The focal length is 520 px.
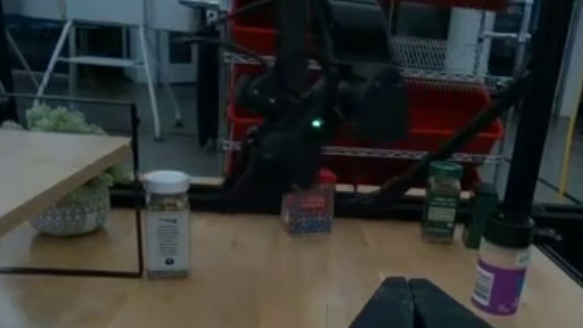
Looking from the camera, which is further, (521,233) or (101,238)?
(101,238)

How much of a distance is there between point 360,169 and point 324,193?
1.437m

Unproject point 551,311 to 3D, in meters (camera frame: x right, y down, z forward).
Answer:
(0.278, 0.157, 0.508)

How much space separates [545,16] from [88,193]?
24.70 inches

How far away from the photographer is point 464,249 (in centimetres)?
66.2

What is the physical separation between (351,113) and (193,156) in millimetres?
3513

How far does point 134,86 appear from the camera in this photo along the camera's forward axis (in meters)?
5.080

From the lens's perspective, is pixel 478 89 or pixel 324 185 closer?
pixel 324 185

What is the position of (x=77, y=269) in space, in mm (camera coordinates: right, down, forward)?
(-224, 114, 573)

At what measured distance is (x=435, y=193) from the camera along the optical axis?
26.45 inches

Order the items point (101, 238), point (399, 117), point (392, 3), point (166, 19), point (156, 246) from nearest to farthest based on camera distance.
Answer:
point (399, 117) < point (156, 246) < point (101, 238) < point (392, 3) < point (166, 19)

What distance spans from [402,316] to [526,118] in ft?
2.406

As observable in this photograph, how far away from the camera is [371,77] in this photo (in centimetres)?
49.3

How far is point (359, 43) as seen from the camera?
0.540 m

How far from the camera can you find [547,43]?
68.6cm

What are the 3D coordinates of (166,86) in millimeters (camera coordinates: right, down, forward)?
(-1123, -696, 5039)

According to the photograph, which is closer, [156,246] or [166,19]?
[156,246]

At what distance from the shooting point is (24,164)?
1.369 feet

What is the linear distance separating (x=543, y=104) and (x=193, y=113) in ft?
14.778

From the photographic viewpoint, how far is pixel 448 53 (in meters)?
2.293

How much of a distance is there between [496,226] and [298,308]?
0.207 m

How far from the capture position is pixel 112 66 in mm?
5029

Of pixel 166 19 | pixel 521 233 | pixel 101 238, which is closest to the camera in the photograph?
pixel 521 233
